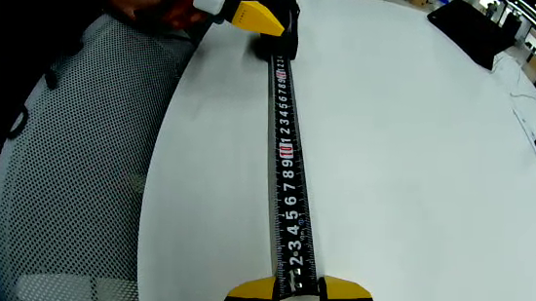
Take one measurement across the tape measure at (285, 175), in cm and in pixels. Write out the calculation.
Physical size ≈ 2.2 cm
Edges: (273, 177), (304, 173)
Size in the image = √((304 − 273)² + (177 − 173)²) = 31 px
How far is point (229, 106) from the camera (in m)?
0.19
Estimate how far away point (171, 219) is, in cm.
14.0
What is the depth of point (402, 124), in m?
0.18
